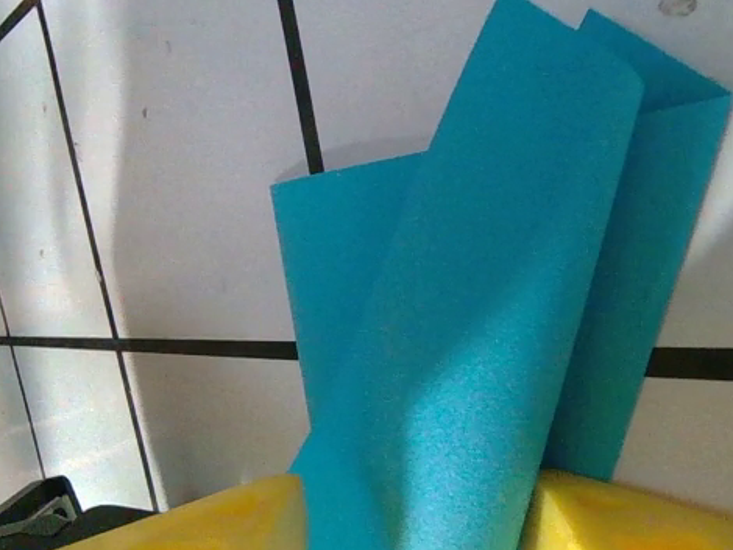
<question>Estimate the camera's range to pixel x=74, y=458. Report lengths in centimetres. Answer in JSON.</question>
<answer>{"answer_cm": 23.0}</answer>
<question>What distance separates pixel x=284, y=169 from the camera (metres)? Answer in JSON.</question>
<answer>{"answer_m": 0.116}</answer>
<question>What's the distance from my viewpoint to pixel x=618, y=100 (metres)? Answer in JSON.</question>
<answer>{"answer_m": 0.066}</answer>
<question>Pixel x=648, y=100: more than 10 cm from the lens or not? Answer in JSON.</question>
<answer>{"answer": false}</answer>
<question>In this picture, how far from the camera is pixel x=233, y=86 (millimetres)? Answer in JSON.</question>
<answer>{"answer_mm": 122}</answer>
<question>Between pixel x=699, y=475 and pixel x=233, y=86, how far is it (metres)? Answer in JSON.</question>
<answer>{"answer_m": 0.103}</answer>
